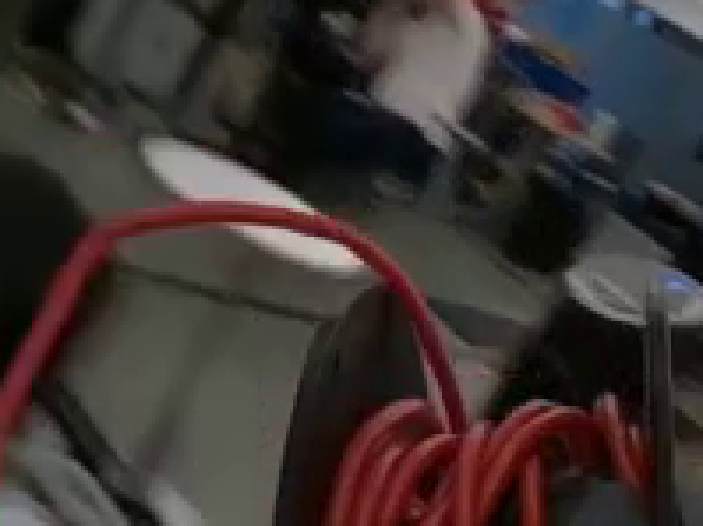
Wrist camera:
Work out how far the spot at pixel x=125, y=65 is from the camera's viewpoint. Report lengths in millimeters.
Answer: About 4555 millimeters
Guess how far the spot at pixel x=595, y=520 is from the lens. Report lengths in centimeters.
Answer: About 9.0 centimeters
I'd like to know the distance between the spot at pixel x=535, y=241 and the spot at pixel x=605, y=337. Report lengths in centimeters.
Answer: About 442.6 centimeters
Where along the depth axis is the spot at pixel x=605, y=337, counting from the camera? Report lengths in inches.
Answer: About 38.4 inches
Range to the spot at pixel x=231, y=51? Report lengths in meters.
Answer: About 4.393 meters
